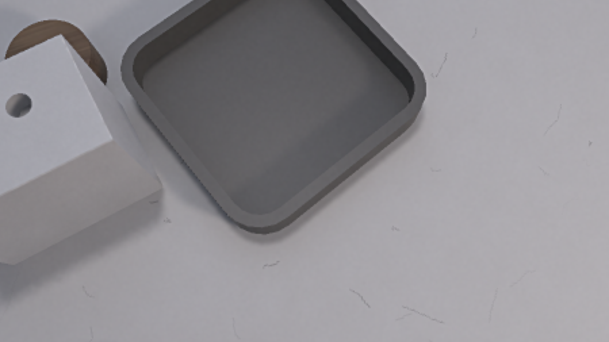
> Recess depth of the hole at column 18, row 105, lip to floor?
11 mm
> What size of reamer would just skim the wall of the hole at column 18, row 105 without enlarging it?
10 mm
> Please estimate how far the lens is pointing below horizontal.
74°
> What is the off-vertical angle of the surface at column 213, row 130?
90°
